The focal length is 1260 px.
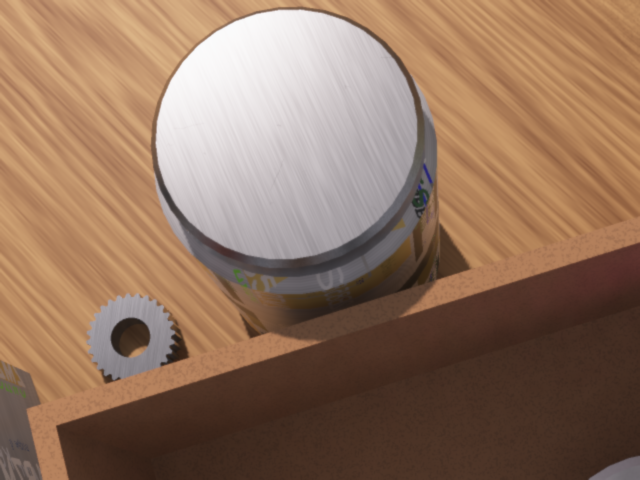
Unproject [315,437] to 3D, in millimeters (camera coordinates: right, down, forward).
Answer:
(-2, 73, 461)

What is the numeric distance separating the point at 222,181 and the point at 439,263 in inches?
6.06

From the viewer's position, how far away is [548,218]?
0.476 meters

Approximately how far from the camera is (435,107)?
1.613 ft

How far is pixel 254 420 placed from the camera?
1.480ft

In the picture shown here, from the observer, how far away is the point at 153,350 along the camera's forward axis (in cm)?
46.5

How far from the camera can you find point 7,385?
1.456 feet

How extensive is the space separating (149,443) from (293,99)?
0.147 meters

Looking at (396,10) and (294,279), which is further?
(396,10)

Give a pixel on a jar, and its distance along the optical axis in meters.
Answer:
[298,165], 0.341 meters

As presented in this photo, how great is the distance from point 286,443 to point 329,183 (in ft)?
0.502

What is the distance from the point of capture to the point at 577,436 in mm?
452

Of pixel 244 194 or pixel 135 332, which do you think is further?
pixel 135 332

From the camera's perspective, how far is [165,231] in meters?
0.490

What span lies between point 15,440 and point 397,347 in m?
0.135

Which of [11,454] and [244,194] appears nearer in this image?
[244,194]

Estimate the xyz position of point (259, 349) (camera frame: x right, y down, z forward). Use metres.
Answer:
(-0.017, 0.031, 0.352)

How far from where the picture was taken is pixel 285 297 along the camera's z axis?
1.176 ft
